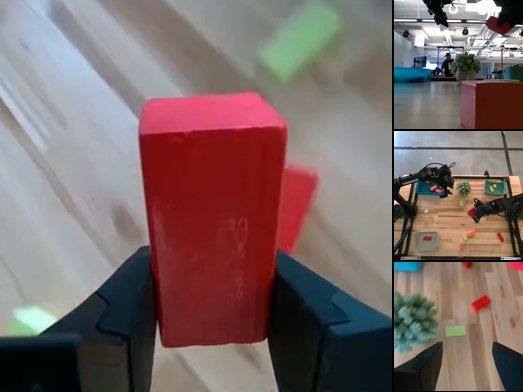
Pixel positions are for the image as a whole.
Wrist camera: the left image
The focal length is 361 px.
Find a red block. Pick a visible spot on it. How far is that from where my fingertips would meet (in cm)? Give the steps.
Where the fingertips would meet: at (206, 261), depth ≈ 10.9 cm
Red block: at (213, 211), depth ≈ 7.9 cm
Ahead = object depth − fingertip depth = 7.9 − 10.9 = -3.0 cm
Right of the fingertips ≈ -0.1 cm
Down from the fingertips ≈ -1.6 cm
Straight-line distance = √(ahead² + right² + down²) = √((-3.0)² + (-0.1)² + (-1.6)²) = 3.4 cm
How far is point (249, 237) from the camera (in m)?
0.08
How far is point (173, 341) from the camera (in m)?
0.10
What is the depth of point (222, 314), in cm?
9.1
